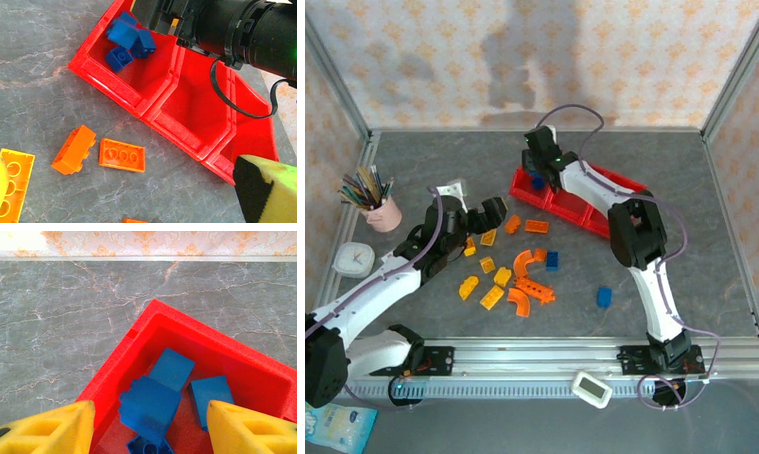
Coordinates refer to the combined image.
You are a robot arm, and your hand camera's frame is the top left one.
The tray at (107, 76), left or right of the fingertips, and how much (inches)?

0.6in to the left

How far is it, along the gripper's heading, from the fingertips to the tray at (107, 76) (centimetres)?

Roughly 20.3cm

